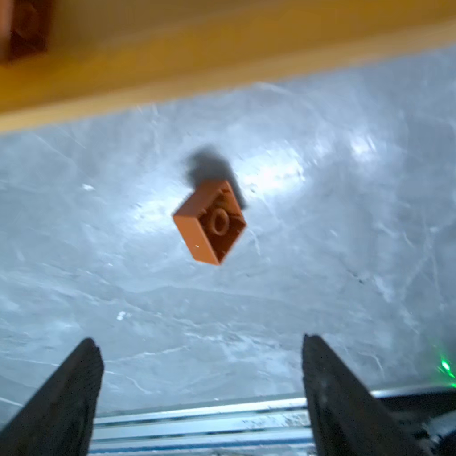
end effector proximity winner the yellow bin at <230, 4> vs the brown-orange lego at <209, 218> = brown-orange lego
